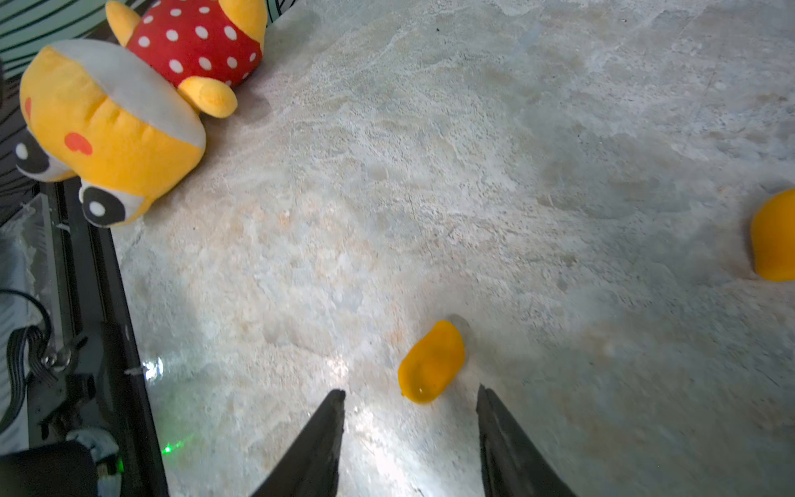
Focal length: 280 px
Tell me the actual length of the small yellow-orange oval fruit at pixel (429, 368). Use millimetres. 39 mm.
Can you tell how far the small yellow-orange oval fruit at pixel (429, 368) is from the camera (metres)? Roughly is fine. 0.13 m.
